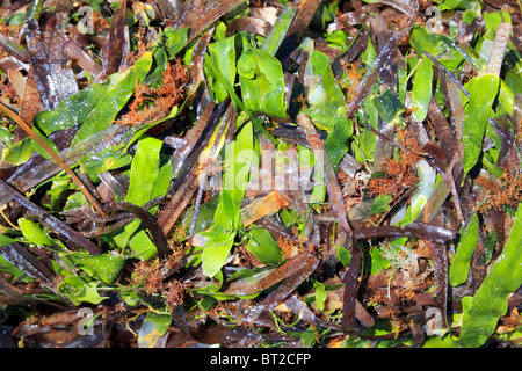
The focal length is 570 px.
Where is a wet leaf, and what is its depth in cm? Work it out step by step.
Location: (478, 117)
Endpoints: (465, 173), (487, 74)
Size in the image = √((487 - 465)² + (173 - 74)²) = 101 px
True size ≈ 9.0 cm
Depth = focal length × true size / size in the image = 570 × 9.0 / 101 = 50.8 cm
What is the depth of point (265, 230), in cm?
50.5
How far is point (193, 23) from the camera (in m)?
0.537
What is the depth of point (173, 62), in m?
0.534
